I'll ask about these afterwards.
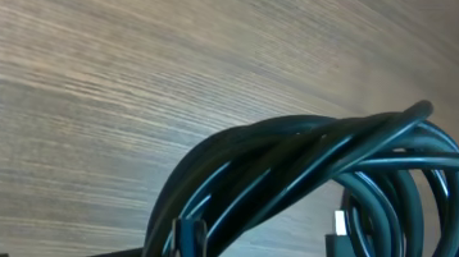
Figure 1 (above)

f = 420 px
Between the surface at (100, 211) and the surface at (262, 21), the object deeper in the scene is the surface at (262, 21).
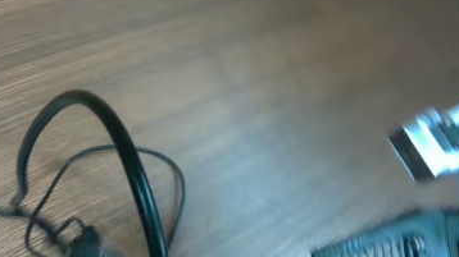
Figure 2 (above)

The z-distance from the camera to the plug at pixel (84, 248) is 0.334 meters.
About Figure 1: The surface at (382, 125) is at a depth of 0.109 meters.
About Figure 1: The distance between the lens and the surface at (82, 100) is 0.252 meters.
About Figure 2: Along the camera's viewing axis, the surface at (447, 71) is 0.703 meters out.
